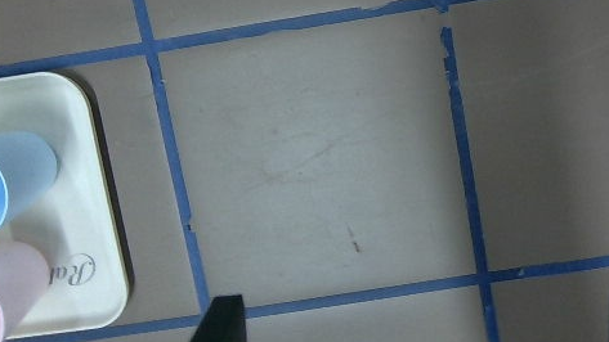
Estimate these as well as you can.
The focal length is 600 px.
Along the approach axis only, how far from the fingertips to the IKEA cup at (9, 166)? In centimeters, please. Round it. Around 28 cm to go.
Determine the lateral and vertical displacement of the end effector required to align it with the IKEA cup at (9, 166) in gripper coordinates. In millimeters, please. To line the gripper up with the IKEA cup at (9, 166) in its own frame, it should move 284 mm left and 27 mm down.
